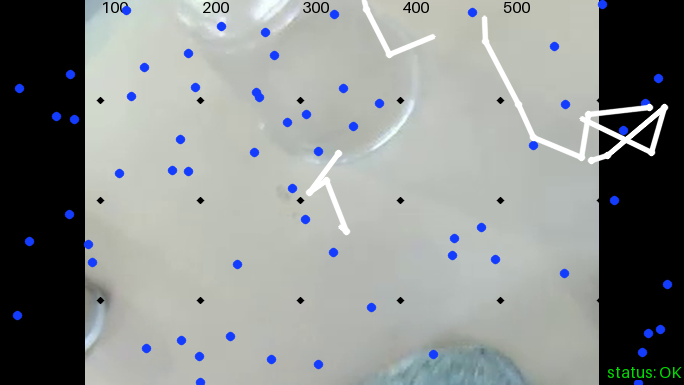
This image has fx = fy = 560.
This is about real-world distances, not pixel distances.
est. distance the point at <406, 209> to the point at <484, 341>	7.3 cm
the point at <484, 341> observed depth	24.2 cm
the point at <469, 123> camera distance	26.4 cm
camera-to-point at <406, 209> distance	26.6 cm
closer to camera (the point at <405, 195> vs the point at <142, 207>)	The point at <405, 195>
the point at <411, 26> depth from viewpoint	28.4 cm
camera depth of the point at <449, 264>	25.4 cm
